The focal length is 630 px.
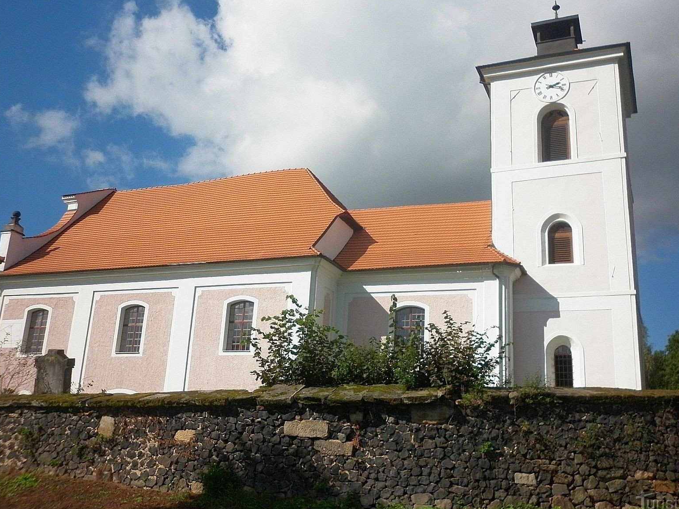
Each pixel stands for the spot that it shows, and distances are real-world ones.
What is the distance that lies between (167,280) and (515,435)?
46.9ft

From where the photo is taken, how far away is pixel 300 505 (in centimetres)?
877

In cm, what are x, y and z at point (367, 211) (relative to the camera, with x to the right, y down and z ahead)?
(105, -162, 2368)

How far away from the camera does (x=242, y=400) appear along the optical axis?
9.84 meters

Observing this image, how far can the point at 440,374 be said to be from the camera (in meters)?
9.52

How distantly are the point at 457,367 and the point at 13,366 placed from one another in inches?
692

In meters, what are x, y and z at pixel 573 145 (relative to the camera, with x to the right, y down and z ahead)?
(7.48, -3.48, 19.90)

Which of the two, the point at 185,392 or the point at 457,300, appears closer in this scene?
the point at 185,392

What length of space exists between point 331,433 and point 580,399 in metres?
3.59

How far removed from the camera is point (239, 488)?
372 inches

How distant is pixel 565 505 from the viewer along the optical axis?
8462 millimetres

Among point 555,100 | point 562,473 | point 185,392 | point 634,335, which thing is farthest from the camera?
point 555,100

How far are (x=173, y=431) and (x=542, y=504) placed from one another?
221 inches

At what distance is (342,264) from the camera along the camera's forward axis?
2037 cm

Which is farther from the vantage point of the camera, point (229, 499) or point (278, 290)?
point (278, 290)

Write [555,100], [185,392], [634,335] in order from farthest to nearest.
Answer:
[555,100]
[634,335]
[185,392]

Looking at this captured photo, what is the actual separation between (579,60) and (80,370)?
754 inches

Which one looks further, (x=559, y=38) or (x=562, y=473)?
(x=559, y=38)

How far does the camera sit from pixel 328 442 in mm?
9340

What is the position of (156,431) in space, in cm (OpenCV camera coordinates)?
(-289, 280, 1015)

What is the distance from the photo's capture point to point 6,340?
22.2 m

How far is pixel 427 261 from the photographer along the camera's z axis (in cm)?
1919

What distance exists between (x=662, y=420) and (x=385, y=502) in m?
3.99
